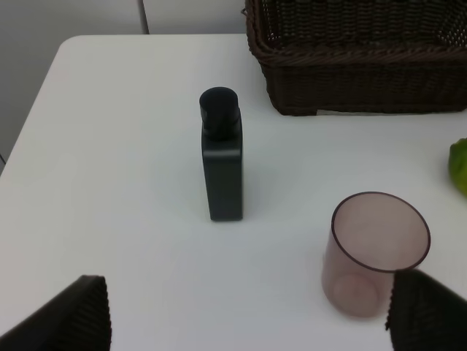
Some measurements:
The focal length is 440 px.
If a reach ended at the mauve cup instead of the green fruit seen at (454, 171), which way must the arm go to fix it, right or left?
[A] right
[B] left
A
On a round trip from its current spot to the mauve cup and back, does the gripper's outbound leg head left in the camera view?
[A] no
[B] yes
A
If the photo were read like a map with north at the top, which of the mauve cup or the green fruit seen at (454, 171) would be further north?
[A] the green fruit
[B] the mauve cup
A
Holding the green fruit seen at (454, 171) still, which way must the gripper be shifted, left or right as the camera sees it, to end up at the green fruit seen at (454, 171)?
[A] right
[B] left
A
